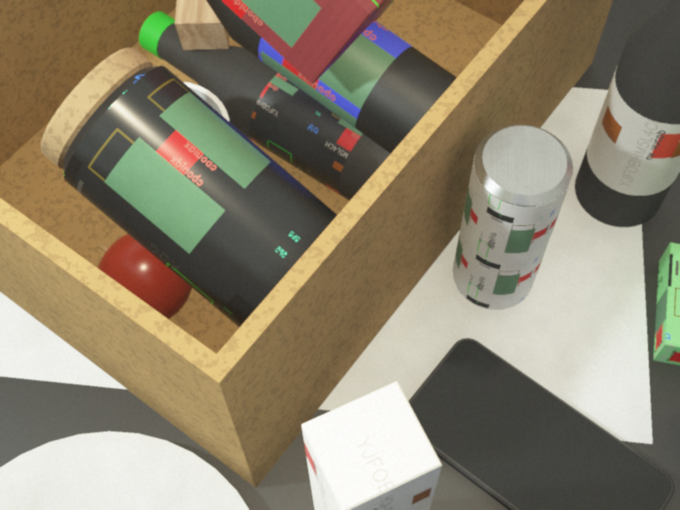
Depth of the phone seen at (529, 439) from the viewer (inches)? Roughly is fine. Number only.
22
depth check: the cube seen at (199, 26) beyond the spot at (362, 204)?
yep
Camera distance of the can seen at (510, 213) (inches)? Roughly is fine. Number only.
20
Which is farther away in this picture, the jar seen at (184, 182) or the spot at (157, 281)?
spot at (157, 281)
